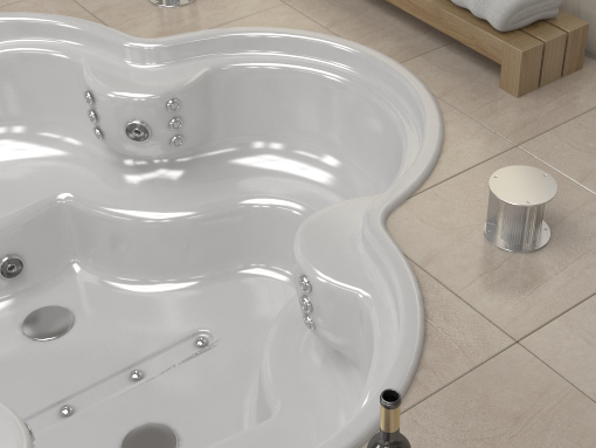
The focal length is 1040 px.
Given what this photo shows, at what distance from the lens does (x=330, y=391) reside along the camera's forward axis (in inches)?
96.6

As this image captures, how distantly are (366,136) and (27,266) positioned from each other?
1074mm

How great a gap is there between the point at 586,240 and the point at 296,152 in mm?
1145

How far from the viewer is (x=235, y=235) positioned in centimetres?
315

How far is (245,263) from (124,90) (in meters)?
0.64

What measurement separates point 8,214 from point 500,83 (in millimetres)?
1456

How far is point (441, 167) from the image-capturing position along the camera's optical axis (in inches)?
98.9

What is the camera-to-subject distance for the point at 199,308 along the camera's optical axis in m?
3.10

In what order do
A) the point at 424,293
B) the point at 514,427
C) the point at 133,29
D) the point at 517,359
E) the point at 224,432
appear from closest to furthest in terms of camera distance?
1. the point at 514,427
2. the point at 517,359
3. the point at 424,293
4. the point at 224,432
5. the point at 133,29

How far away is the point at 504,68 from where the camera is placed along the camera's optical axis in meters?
2.76

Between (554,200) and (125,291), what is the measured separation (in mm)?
1381

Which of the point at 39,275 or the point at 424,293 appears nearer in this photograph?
the point at 424,293

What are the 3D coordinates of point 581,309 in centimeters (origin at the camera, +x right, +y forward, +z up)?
(59, 210, -18)

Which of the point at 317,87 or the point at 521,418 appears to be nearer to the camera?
the point at 521,418

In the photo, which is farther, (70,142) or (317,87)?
(70,142)

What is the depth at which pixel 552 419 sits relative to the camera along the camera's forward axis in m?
1.87

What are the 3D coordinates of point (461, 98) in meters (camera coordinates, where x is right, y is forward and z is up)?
(0.44, 2.76, 0.33)

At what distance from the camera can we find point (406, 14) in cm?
316

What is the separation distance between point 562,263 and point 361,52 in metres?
1.01

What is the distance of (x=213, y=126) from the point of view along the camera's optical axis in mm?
3139

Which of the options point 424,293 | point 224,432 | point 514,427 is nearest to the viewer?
point 514,427

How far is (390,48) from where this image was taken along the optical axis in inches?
118

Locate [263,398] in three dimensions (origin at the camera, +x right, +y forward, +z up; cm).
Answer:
(-8, 254, -43)
